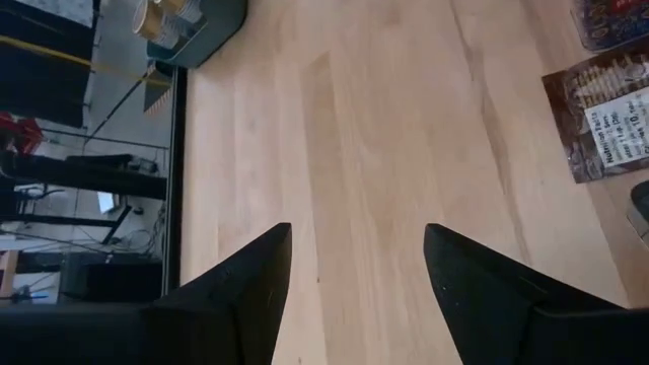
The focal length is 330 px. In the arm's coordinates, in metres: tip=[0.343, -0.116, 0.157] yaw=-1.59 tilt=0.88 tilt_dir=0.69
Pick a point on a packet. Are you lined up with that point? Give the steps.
Packet: pixel (598, 91)
Where the gripper would land if lowered vertically: (486, 261)
Error right in the image ≈ 0.082 m
Error up in the image ≈ 0.103 m
Image right, in the arm's axes = (cos(yaw), sin(yaw)) = (cos(-1.59), sin(-1.59)) = (-0.019, -1.000)
Image up, in the arm's axes = (-sin(yaw), cos(yaw)) = (1.000, -0.019)
Move = error right × image right + error up × image up = 0.082 × (-0.019, -1.000) + 0.103 × (1.000, -0.019) = (0.101, -0.084) m
Goal = tip + move = (0.343, -0.116) + (0.101, -0.084) = (0.444, -0.200) m
Length of the move = √(0.101² + (-0.084)²) = 0.131 m
Lined up (within 0.02 m)? 0.131 ≥ 0.02, so no
